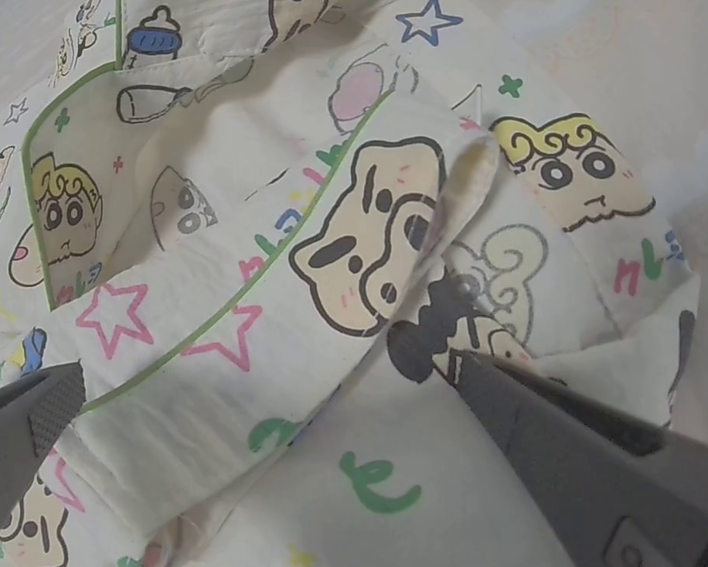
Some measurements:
Find the depth of the point at (214,321). Use m. A rough figure will do. Tell me briefly.
Estimated at 0.11 meters.
Is it the case that the point at (136,177) is closer to the camera than the point at (262,520)? Answer yes or no.
No.
Am I right that the point at (345,408) is closer to the camera than the point at (43,403), or not? Answer yes or no.
No.
Estimate depth: the point at (230,381). Use m. A rough figure will do. Tell me briefly.
About 0.10 meters from the camera.
Tell me how far into the scene the point at (532,220) sits, measured from the camera. Use m. A rough figure will do. Tell me briefly.
0.11 meters from the camera.
How far is the point at (262,520) to the point at (136,177), in m? A rough figure will do. Answer in a sentence.
The distance is about 0.13 meters.
